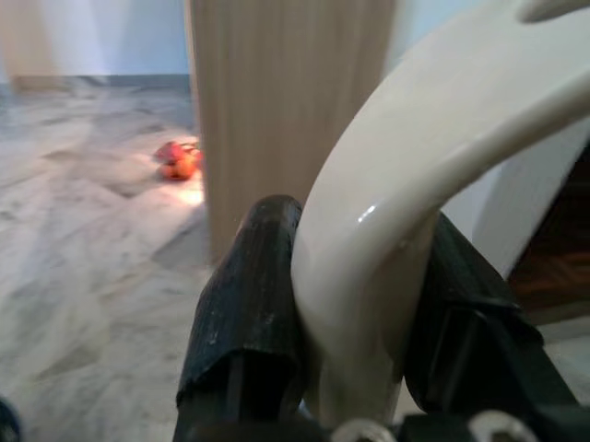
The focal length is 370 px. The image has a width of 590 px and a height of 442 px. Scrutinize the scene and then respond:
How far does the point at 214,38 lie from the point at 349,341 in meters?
0.881

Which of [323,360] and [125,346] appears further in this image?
[125,346]

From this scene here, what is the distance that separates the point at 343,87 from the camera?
36.15 inches

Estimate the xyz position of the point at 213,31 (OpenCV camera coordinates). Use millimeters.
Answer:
(-175, -409, 810)

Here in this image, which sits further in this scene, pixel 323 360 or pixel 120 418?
pixel 120 418

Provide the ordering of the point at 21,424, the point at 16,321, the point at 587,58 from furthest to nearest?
the point at 16,321 → the point at 21,424 → the point at 587,58

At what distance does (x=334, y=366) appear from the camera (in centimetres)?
6.4

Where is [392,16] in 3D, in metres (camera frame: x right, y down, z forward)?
(0.226, -0.466, 0.852)

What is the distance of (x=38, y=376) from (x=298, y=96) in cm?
90.2

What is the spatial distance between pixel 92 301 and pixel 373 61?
994 millimetres

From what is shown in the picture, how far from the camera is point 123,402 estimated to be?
833mm

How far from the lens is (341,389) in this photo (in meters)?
0.066

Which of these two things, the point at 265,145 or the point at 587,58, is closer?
the point at 587,58

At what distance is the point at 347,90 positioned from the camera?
3.032 ft

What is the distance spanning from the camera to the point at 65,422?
80.3 cm

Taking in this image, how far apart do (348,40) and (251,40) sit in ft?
0.732

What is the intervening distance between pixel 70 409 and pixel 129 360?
0.145 m

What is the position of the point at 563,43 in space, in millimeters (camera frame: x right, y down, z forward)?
(44, -28, 60)

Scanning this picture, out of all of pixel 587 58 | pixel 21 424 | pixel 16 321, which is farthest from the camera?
pixel 16 321

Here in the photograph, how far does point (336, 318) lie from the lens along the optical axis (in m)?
0.060

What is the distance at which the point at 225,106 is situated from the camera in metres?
0.886

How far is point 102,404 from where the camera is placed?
82.8 cm

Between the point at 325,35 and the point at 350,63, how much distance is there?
0.089 meters
